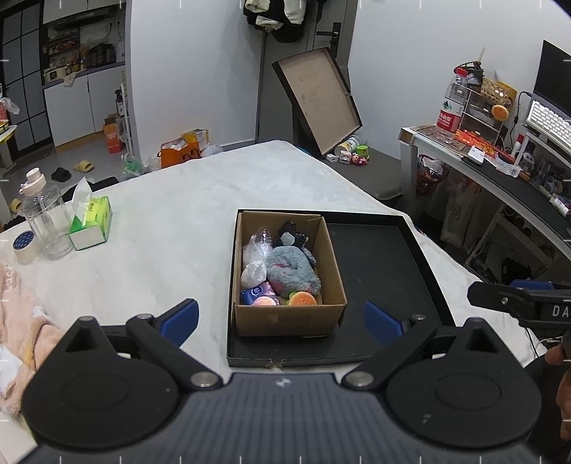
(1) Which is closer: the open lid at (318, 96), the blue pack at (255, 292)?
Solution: The blue pack
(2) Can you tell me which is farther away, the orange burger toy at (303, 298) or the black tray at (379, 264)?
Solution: The black tray
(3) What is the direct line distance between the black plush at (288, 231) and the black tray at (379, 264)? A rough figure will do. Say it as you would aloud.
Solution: Twenty-two centimetres
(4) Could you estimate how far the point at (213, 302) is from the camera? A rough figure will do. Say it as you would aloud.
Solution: Forty-five centimetres
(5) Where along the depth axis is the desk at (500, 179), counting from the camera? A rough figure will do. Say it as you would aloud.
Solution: Forty-eight centimetres
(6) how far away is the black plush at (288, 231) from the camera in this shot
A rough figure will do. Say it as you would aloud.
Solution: Forty-eight centimetres
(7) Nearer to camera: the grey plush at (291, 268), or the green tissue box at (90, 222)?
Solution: The grey plush
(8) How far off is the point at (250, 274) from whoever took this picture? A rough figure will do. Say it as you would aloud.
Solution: Forty-two centimetres
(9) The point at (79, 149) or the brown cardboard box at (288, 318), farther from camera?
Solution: The point at (79, 149)
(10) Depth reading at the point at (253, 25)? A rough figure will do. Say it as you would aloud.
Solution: One hundred thirty-eight centimetres
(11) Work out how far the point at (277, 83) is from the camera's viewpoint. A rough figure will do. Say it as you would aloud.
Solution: One hundred sixty centimetres
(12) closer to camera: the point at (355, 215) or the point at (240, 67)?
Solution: The point at (355, 215)
